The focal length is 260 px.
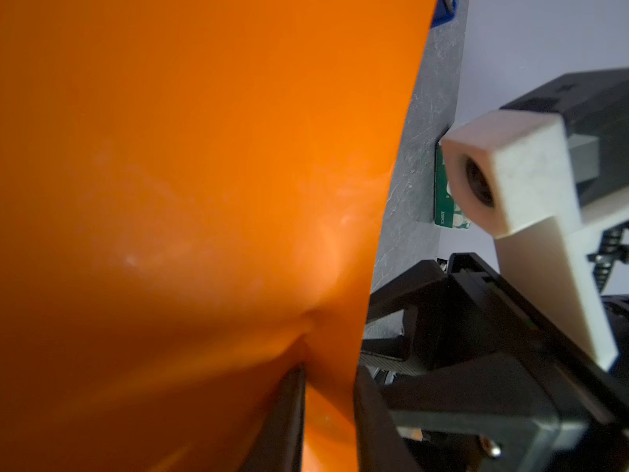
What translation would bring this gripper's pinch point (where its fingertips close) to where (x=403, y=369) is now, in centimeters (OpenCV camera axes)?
(4.9, 2.2, 5.9)

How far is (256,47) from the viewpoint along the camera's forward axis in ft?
0.16

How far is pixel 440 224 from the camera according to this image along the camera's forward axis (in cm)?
45.6

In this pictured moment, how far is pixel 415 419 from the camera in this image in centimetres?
9.1

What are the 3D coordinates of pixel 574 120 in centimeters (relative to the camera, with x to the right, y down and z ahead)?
(6.6, -2.7, 6.5)

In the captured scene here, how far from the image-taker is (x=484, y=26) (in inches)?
15.87

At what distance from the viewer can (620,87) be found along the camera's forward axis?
6.3 centimetres

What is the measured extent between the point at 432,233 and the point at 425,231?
0.04 meters

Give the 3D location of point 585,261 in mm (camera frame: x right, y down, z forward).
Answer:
(84, 7, 80)

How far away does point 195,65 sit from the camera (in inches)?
1.87

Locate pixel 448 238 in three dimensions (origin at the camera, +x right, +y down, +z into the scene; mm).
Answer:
(303, 6, 589)

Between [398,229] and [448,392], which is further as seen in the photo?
[398,229]

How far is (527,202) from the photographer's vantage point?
7.4 centimetres

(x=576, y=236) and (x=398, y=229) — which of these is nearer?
(x=576, y=236)

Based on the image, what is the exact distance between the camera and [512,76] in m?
0.42

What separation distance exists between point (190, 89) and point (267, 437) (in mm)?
70

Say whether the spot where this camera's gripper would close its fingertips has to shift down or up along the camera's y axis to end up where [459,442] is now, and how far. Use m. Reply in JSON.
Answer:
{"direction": "down", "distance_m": 0.024}

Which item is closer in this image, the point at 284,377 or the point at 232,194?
the point at 232,194

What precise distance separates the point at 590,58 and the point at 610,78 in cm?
50.5

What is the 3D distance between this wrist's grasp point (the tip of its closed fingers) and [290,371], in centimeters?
1.4

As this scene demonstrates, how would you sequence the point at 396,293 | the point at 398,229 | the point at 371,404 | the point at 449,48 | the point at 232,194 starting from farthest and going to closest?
the point at 449,48, the point at 398,229, the point at 396,293, the point at 371,404, the point at 232,194

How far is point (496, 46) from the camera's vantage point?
0.41 metres

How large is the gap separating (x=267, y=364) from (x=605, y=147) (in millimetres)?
110

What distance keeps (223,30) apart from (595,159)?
0.10 meters

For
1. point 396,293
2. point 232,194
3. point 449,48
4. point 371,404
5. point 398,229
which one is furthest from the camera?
point 449,48

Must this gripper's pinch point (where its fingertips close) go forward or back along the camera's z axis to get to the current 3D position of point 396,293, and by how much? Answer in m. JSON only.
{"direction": "forward", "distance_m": 0.041}
